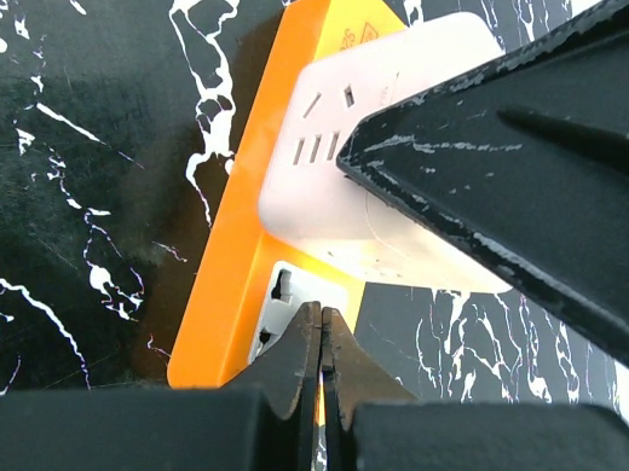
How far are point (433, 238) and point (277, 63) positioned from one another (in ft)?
0.35

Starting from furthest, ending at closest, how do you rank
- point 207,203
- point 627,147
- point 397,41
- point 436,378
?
1. point 436,378
2. point 207,203
3. point 397,41
4. point 627,147

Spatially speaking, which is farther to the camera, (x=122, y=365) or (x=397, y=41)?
(x=122, y=365)

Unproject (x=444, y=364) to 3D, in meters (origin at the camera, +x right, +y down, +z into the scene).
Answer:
(0.073, 0.072, 0.258)

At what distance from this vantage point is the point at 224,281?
145 mm

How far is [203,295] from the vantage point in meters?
0.15

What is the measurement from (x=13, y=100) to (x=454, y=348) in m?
0.23

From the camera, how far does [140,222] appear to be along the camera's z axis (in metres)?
0.15

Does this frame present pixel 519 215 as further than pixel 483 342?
No

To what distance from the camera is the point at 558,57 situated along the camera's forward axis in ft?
0.25

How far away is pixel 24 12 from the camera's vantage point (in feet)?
0.43

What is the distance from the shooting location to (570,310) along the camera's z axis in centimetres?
5.8

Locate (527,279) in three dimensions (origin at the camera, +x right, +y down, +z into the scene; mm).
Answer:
(30, 6, 65)

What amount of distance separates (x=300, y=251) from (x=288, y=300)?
0.61 inches

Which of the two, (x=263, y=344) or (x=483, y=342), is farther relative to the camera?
(x=483, y=342)

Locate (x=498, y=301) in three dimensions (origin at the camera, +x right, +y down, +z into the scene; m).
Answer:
(0.121, 0.043, 0.303)

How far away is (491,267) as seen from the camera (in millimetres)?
70

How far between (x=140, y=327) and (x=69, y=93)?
7.1cm

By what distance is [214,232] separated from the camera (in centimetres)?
16.0

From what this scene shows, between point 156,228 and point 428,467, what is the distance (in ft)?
0.44

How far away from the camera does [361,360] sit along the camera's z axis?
97 millimetres

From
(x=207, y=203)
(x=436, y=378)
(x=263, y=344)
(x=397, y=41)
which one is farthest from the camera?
(x=436, y=378)

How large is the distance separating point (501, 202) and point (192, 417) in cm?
5.9
